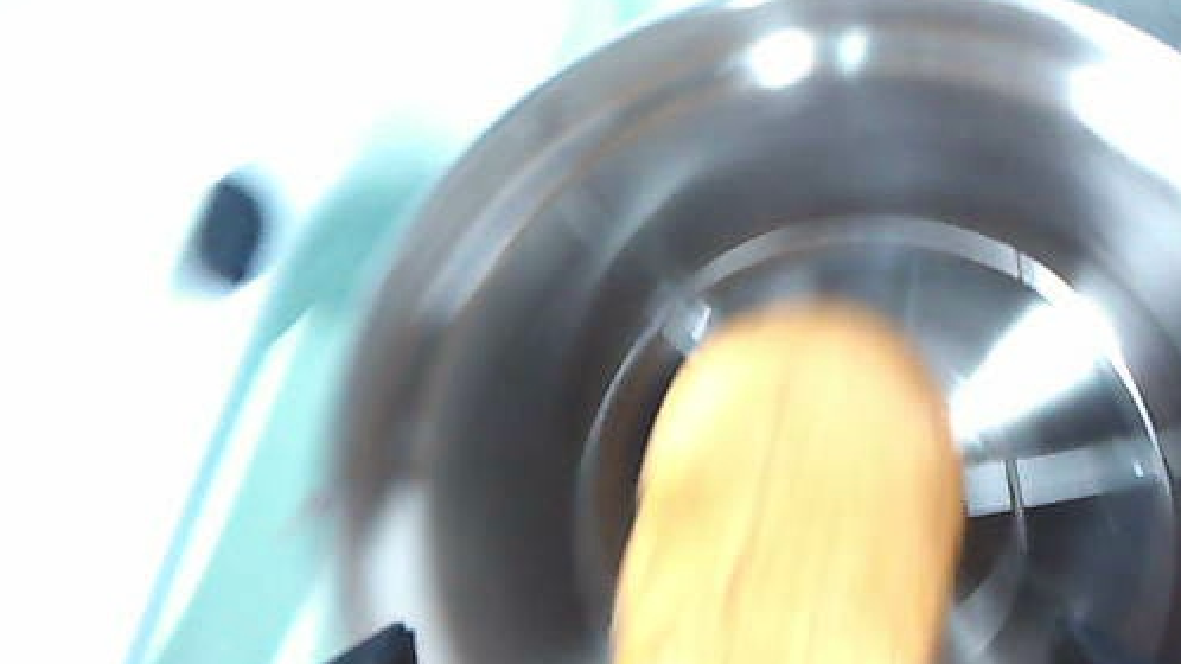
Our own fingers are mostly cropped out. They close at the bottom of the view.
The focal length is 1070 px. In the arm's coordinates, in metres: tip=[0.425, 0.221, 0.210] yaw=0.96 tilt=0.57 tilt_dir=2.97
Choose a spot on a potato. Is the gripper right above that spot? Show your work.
Potato: pixel (783, 598)
Where the gripper would land: (798, 636)
Error right in the picture ≈ -0.003 m
Error up in the picture ≈ 0.005 m
Picture right, in the arm's axes = (cos(yaw), sin(yaw)) = (cos(0.96), sin(0.96)) = (0.574, 0.819)
Picture up, in the arm's axes = (-sin(yaw), cos(yaw)) = (-0.819, 0.574)
Move = error right × picture right + error up × picture up = -0.003 × (0.574, 0.819) + 0.005 × (-0.819, 0.574) = (-0.006, 0.000) m
New position = tip + move = (0.425, 0.221) + (-0.006, 0.000) = (0.419, 0.221) m
Length of the move = √((-0.006)² + 0.000²) = 0.006 m
Lined up (within 0.02 m)? 0.006 < 0.02, so yes
